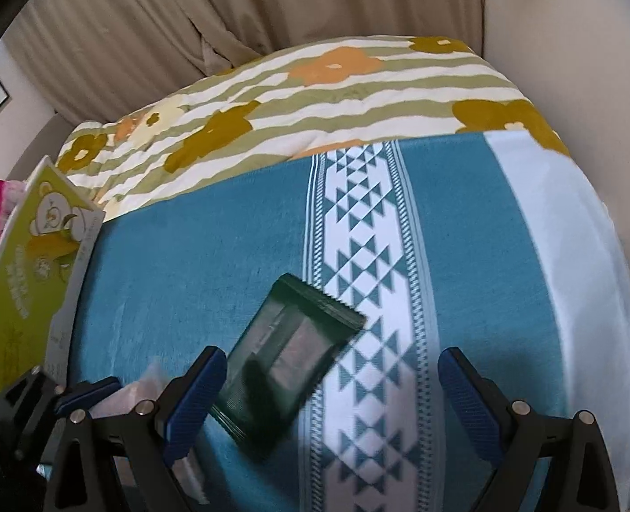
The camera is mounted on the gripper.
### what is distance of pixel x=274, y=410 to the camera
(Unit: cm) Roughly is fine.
Relative to the camera, pixel x=274, y=410 sits at a depth of 12 cm.

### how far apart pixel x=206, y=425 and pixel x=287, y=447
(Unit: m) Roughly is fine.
Between pixel x=206, y=425 and pixel x=287, y=447, the distance is 0.05 m.

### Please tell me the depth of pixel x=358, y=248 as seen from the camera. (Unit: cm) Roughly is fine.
Pixel x=358, y=248 lies at roughly 15 cm from the camera.

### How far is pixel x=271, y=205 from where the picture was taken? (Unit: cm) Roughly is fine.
Relative to the camera, pixel x=271, y=205 sits at a depth of 19 cm.

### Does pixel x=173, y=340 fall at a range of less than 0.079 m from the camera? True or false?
False.

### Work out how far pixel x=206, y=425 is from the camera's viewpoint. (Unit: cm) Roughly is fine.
The camera is separated from pixel x=206, y=425 by 12 cm.

